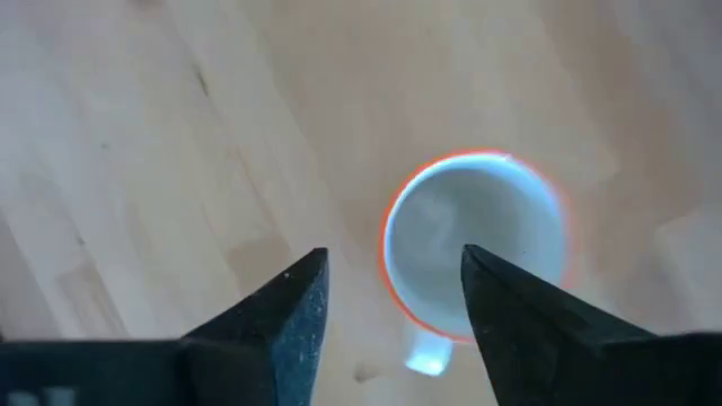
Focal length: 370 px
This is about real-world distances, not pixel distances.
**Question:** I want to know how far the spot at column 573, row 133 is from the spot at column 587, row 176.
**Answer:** 31 mm

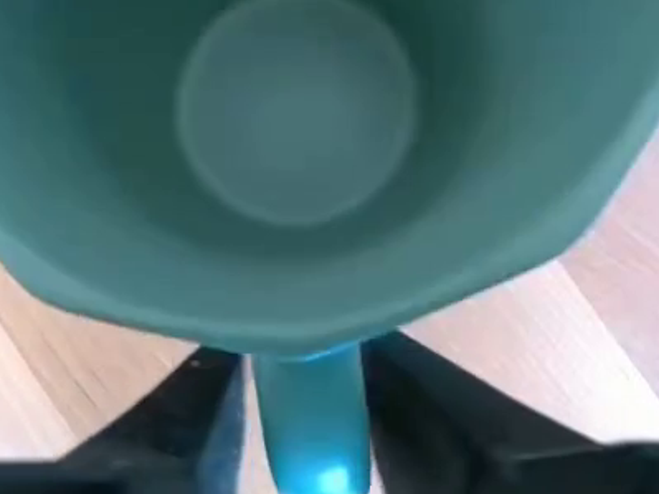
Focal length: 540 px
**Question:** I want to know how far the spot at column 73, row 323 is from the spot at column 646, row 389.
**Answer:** 160 mm

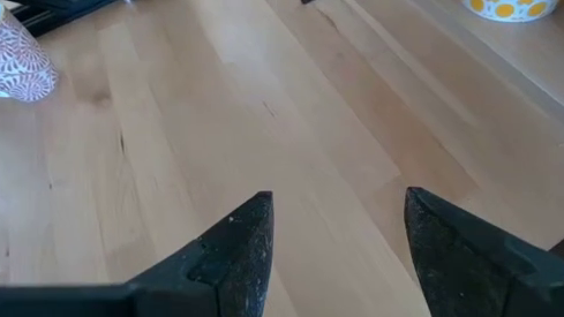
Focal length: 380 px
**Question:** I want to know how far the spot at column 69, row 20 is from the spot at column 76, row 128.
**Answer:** 231 mm

